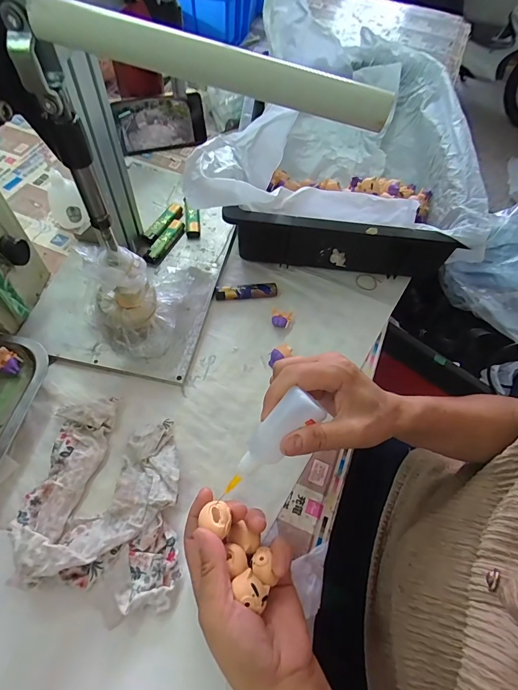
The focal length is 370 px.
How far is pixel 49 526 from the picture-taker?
1.064ft

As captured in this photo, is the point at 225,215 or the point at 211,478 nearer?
the point at 211,478

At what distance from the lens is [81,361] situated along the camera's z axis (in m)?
0.416

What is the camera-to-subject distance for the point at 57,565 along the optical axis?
290 millimetres

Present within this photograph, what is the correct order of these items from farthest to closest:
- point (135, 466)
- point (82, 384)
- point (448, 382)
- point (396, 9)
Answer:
1. point (396, 9)
2. point (448, 382)
3. point (82, 384)
4. point (135, 466)

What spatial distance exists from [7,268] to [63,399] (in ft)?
0.499

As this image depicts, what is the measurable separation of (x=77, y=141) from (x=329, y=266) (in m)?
0.346

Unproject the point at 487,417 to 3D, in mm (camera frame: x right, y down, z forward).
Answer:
(228, 72, 368)

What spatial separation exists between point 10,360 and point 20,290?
88mm

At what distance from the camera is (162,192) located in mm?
566

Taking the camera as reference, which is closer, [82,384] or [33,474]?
[33,474]

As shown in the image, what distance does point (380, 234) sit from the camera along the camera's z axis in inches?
17.07

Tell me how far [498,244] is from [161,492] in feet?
2.430

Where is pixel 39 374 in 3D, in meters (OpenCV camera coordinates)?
(-0.229, 0.031, 0.383)

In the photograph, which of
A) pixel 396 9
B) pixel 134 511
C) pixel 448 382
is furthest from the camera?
pixel 396 9

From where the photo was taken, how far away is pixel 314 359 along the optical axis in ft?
0.995

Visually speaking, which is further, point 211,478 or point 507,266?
point 507,266

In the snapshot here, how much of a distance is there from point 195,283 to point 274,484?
265 millimetres

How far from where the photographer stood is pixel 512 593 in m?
0.214

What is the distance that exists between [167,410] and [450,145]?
52.2cm

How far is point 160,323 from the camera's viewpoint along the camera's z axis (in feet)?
1.395

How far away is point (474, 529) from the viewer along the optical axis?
351mm

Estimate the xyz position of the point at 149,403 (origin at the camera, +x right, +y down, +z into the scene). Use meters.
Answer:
(-0.121, 0.064, 0.405)
